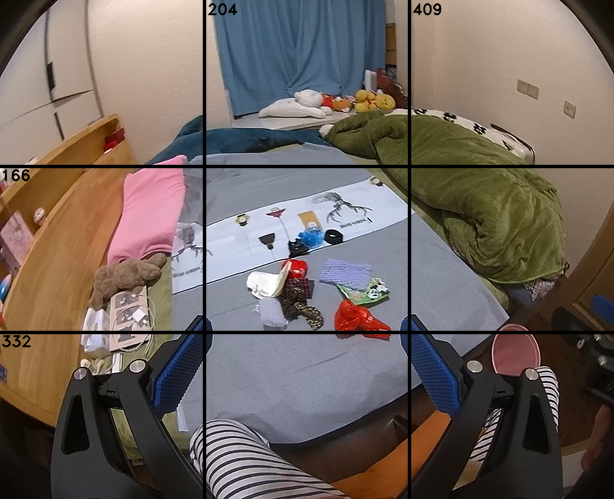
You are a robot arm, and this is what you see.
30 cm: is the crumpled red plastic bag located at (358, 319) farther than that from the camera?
yes
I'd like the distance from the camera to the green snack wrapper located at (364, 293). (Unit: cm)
The camera is separated from the green snack wrapper located at (364, 293) by 61.4 cm.
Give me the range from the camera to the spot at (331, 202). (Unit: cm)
The image puts the spot at (331, 202) at a depth of 92.4 cm.
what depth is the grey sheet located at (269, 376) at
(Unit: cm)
The grey sheet located at (269, 376) has a depth from the camera of 47.3 cm.
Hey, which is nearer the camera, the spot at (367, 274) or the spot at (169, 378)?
Checking the spot at (367, 274) against the spot at (169, 378), the one with less depth is the spot at (169, 378).
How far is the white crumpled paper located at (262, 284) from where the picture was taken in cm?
The image puts the white crumpled paper located at (262, 284) at a depth of 63.6 cm.
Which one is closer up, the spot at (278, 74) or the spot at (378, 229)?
Of the spot at (278, 74) and the spot at (378, 229), the lower depth value goes to the spot at (378, 229).
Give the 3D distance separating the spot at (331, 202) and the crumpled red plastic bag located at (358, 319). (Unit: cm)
From the spot at (331, 202) to the crumpled red plastic bag located at (358, 319) it is 53.7 cm.
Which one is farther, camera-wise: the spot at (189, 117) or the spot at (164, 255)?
Of the pair the spot at (189, 117) and the spot at (164, 255), the one farther out is the spot at (189, 117).
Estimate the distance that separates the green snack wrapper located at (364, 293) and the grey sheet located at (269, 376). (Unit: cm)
The actual distance between the green snack wrapper located at (364, 293) and the grey sheet located at (269, 376) is close to 32.6 cm.
